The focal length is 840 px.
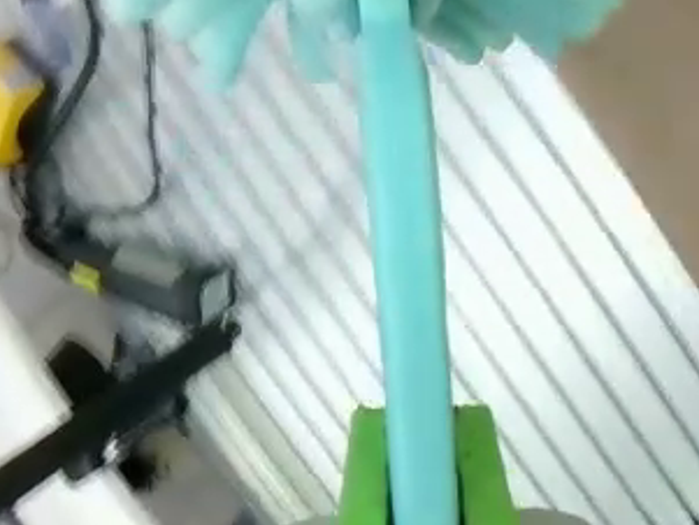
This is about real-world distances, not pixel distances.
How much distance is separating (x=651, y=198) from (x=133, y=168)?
45.8cm

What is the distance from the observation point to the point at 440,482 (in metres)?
0.107

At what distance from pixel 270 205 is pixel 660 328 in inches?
11.28

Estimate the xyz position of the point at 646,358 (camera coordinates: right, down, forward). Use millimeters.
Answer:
(185, 62, 500)

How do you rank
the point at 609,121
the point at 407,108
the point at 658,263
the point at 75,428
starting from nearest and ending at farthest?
the point at 407,108 → the point at 609,121 → the point at 75,428 → the point at 658,263

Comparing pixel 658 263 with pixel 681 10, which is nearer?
pixel 681 10

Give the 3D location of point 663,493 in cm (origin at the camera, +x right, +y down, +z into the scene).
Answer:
(21.0, 15.8, 52.6)

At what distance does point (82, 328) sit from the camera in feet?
2.334

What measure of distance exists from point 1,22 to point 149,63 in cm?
18.4

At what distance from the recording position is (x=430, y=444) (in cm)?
10.7

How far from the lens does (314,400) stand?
655 mm

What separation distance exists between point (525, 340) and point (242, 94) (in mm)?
261

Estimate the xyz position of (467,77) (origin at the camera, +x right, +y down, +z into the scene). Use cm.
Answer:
(7.1, -11.1, 49.3)

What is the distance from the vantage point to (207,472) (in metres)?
0.749

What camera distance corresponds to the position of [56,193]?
719mm

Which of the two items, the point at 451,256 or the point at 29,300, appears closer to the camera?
the point at 451,256

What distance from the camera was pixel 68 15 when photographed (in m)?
0.633

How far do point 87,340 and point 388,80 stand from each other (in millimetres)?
662

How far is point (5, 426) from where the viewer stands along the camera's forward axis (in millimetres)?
723

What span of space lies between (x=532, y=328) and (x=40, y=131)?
0.444 meters

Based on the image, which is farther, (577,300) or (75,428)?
(577,300)

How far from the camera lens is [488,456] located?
124mm

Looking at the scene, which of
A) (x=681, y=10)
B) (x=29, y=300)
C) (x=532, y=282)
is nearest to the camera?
(x=681, y=10)
